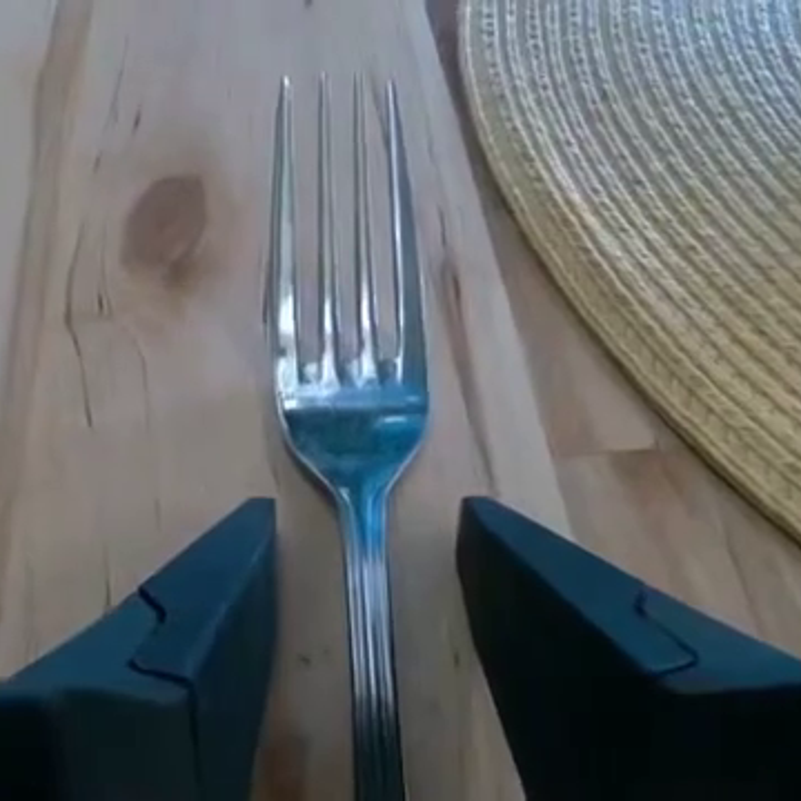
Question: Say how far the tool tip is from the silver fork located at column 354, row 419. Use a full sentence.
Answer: Right now, the silver fork located at column 354, row 419 is 1.8 cm from the gripper tips.

